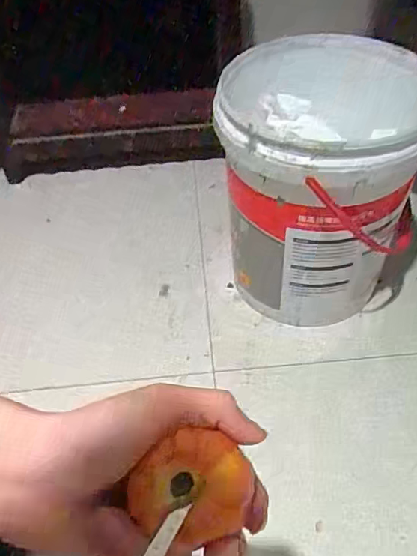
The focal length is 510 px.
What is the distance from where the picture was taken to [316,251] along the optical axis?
746mm

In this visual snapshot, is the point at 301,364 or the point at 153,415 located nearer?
the point at 153,415

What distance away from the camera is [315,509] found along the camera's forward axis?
0.677 metres

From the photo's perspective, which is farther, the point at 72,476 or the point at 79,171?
the point at 79,171

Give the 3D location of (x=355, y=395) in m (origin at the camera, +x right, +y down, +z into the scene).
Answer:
(0.230, 0.183, 0.785)

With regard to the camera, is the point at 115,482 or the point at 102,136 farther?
the point at 102,136

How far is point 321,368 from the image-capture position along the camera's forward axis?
0.831 meters

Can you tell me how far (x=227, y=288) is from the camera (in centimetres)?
94.6

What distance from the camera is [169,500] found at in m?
0.220

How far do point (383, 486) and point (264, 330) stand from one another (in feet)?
1.049

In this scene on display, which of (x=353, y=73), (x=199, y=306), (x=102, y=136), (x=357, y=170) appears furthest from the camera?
(x=102, y=136)

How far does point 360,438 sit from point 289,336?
215 millimetres

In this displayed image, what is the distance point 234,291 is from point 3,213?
599mm

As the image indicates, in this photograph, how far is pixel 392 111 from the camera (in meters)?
0.852

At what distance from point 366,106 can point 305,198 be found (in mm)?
287

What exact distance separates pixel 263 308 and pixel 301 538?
1.215ft

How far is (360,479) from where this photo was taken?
70.4cm

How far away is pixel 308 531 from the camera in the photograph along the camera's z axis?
2.164 feet

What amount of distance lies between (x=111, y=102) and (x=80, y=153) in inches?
6.74

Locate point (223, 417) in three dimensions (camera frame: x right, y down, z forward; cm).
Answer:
(0.7, 6.8, 24.6)

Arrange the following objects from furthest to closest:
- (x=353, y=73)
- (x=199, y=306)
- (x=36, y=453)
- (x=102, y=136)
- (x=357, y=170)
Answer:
1. (x=102, y=136)
2. (x=199, y=306)
3. (x=353, y=73)
4. (x=357, y=170)
5. (x=36, y=453)

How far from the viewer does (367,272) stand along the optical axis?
79.5cm

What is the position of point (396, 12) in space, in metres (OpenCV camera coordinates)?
(0.324, -0.456, 0.901)
